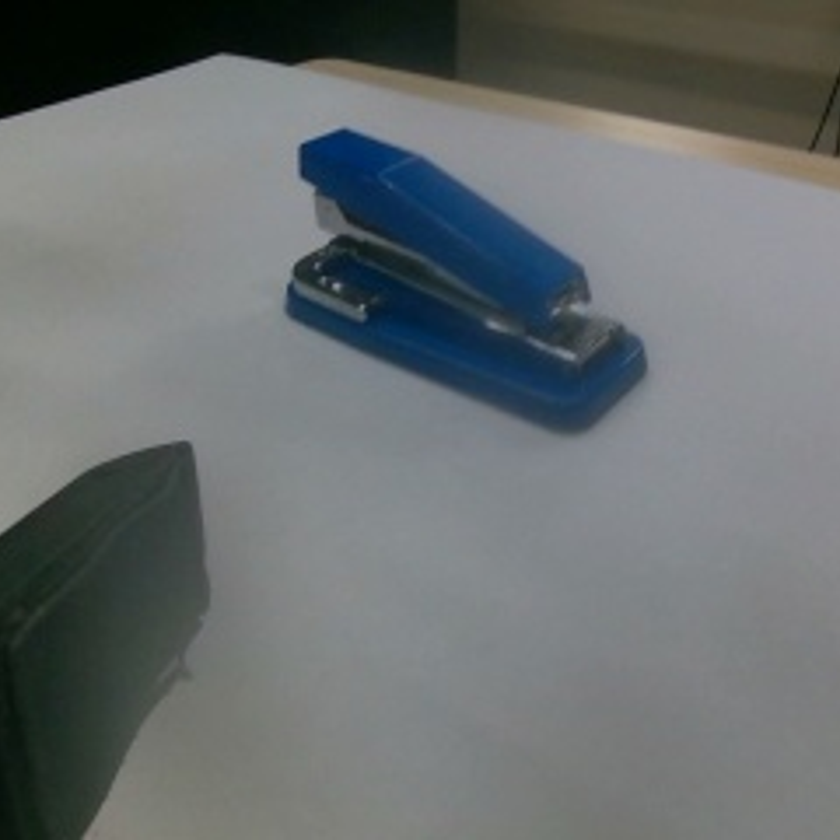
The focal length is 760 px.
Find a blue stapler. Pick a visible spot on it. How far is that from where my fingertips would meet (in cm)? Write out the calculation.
Where the fingertips would meet: at (548, 463), depth: about 11.2 cm
Blue stapler: at (435, 285), depth: about 25.3 cm
Forward = object depth - fingertip depth = 25.3 - 11.2 = 14.1 cm
Right of the fingertips: about -2.6 cm
Down from the fingertips: about -5.1 cm
Total distance = sqrt(forward^2 + right^2 + down^2) = sqrt(14.1^2 + (-2.6)^2 + (-5.1)^2) = 15.2 cm
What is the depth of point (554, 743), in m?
0.155
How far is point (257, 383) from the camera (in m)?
0.254
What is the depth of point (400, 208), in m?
0.243
